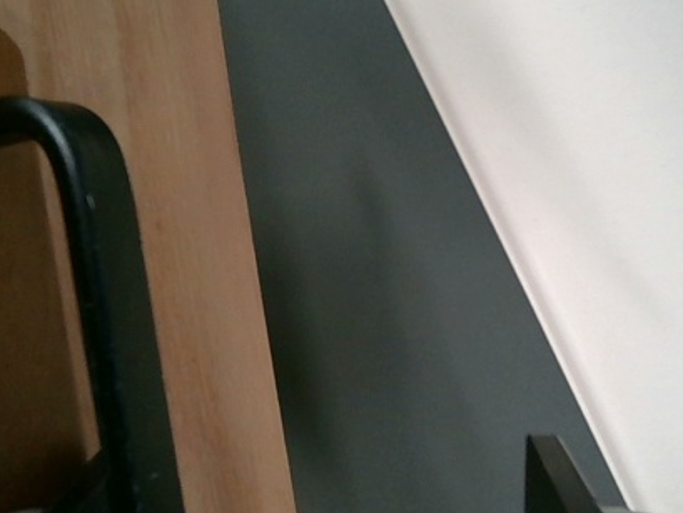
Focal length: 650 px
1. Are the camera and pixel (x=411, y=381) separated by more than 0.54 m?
no
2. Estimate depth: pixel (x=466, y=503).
0.379 m
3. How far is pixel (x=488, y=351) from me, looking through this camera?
0.361 m
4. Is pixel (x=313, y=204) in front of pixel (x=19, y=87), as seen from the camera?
no
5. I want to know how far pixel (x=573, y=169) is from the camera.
0.326 m
